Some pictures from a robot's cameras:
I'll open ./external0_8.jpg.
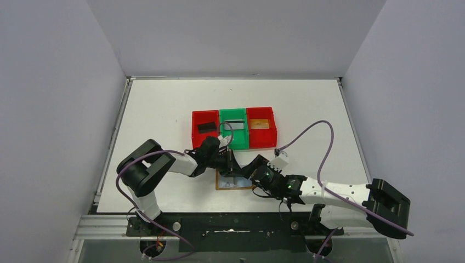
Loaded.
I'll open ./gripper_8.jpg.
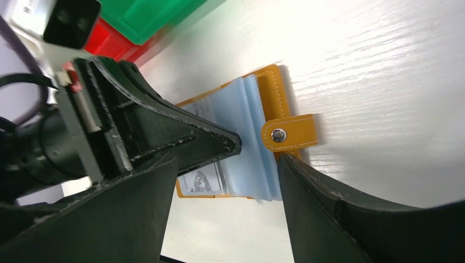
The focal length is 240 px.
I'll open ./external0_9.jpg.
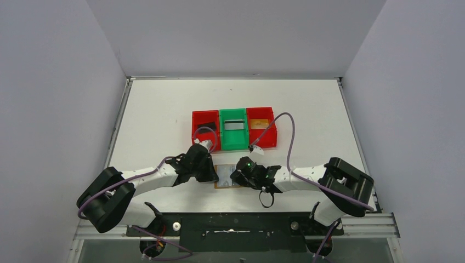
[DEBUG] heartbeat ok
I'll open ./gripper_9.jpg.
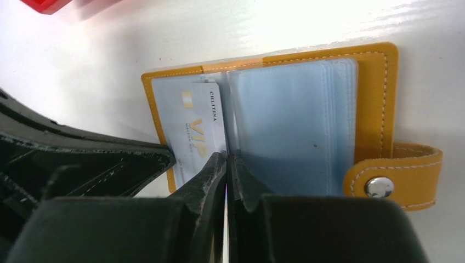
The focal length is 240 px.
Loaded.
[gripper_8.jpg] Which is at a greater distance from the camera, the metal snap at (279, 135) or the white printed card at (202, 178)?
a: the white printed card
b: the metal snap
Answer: a
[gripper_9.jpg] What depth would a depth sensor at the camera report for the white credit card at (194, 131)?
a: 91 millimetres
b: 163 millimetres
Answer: b
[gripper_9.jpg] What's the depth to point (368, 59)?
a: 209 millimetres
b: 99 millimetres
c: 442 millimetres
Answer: b
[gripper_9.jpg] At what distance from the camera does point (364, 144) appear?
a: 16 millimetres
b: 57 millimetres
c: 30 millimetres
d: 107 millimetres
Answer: d
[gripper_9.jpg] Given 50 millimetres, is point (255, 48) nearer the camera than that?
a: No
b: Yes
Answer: a
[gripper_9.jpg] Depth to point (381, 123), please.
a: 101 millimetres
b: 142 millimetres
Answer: a
